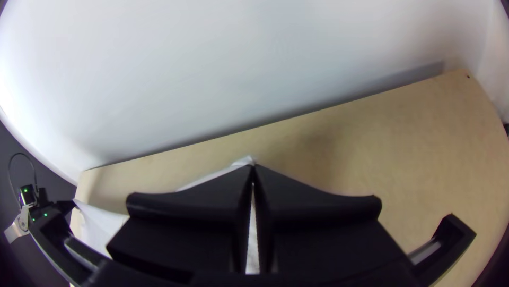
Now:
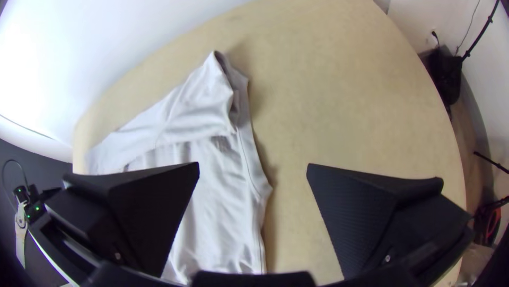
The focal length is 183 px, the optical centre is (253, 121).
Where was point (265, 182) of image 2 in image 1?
out of view
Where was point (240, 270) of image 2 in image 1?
out of view
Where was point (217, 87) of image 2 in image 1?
out of view
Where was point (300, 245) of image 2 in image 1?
out of view
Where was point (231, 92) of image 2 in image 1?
out of view
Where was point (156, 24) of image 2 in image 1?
[165, 106]
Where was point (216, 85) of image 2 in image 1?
out of view
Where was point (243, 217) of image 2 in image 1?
out of view
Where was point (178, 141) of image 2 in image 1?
out of view
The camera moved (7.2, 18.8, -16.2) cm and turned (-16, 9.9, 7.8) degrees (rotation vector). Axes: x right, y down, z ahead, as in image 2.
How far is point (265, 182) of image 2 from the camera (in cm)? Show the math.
Match in image 1: out of view, so can't triangulate
Depth: about 23.8 cm
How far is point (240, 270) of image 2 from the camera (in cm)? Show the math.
Match in image 1: out of view, so can't triangulate
Depth: about 21.2 cm
